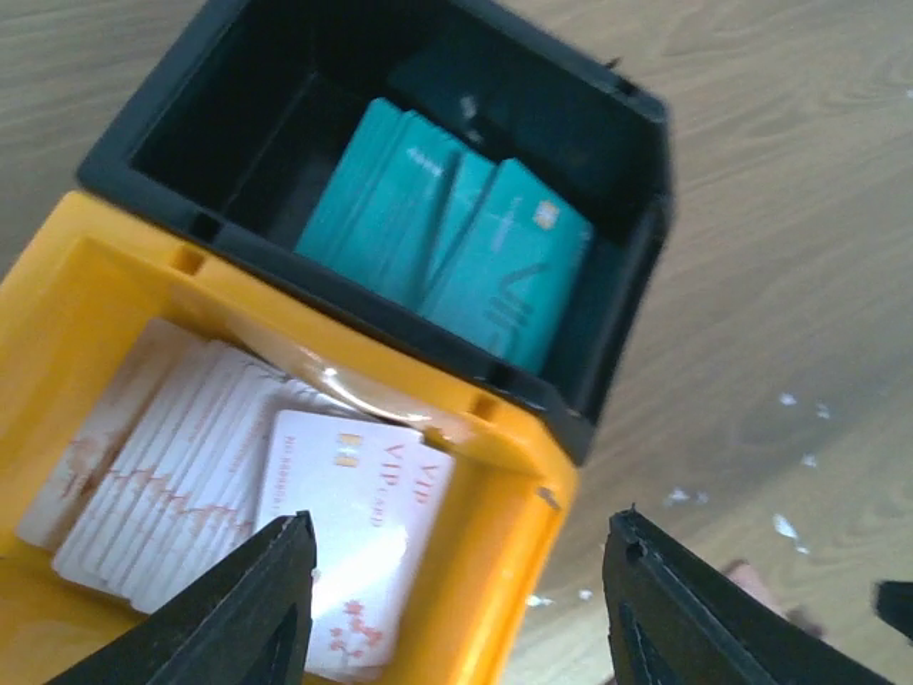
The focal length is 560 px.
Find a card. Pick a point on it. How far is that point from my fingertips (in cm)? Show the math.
Where the fingertips would meet: at (458, 549), depth ≈ 9.5 cm
Card: at (54, 510), depth ≈ 18.6 cm
Ahead = object depth - fingertip depth = 18.6 - 9.5 = 9.1 cm
Right of the fingertips ≈ -13.5 cm
Down from the fingertips ≈ 2.0 cm
Straight-line distance = √(ahead² + right² + down²) = √(9.1² + (-13.5)² + 2.0²) = 16.4 cm
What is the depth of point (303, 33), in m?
0.220
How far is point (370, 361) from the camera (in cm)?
15.3
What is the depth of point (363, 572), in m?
0.200
